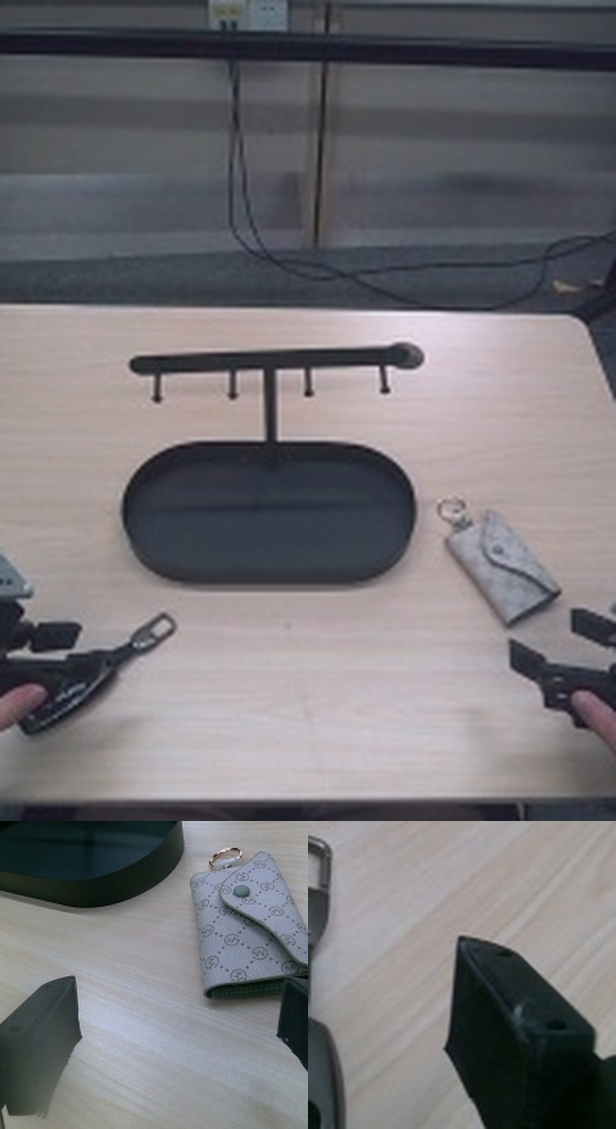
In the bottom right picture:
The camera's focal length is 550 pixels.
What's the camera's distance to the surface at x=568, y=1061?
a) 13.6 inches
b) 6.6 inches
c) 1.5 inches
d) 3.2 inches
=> d) 3.2 inches
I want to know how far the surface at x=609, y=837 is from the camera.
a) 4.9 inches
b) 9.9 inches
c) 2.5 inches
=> b) 9.9 inches
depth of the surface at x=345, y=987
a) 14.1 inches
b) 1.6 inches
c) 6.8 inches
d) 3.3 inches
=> c) 6.8 inches
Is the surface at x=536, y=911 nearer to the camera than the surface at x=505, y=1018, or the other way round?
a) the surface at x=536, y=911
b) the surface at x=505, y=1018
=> b) the surface at x=505, y=1018
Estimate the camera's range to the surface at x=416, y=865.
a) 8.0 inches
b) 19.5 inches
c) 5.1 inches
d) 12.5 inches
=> a) 8.0 inches
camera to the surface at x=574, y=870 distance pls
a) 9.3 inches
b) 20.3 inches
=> a) 9.3 inches
